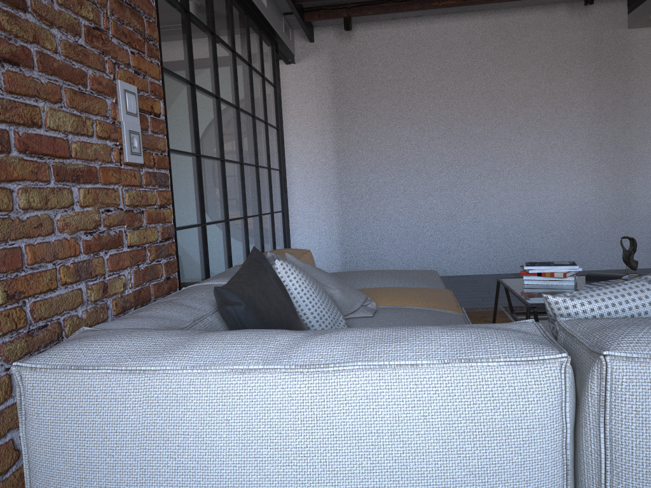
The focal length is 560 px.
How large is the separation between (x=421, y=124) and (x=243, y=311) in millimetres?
4805

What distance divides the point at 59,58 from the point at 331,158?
4.73m

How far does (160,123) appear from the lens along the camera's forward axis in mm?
2084

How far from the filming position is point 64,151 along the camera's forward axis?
4.83ft

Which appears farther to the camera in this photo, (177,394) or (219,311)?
(219,311)

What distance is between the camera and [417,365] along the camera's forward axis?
0.98m

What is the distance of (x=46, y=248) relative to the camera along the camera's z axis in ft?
4.53

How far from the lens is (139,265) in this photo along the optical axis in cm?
188

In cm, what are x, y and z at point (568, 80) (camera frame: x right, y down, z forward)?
(247, -170, 574)

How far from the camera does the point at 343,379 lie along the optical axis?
0.99 metres

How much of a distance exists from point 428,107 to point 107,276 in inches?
192

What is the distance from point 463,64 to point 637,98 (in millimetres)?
1765

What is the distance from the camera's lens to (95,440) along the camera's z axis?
3.39 ft

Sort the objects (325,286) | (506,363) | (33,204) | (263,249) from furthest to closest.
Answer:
(263,249), (325,286), (33,204), (506,363)

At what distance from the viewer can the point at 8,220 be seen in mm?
1250

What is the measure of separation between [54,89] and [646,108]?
19.2 ft

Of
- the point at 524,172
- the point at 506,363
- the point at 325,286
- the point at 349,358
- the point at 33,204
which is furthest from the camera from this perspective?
the point at 524,172

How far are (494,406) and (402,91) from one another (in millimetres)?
5389

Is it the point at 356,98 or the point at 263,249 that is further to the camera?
the point at 356,98

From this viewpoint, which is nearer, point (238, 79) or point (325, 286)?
point (325, 286)

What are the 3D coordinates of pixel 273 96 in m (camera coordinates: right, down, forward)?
(-0.46, -1.35, 5.03)

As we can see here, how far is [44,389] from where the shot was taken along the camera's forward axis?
3.46 feet

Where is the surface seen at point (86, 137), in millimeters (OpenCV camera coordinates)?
(-673, -311, 1590)
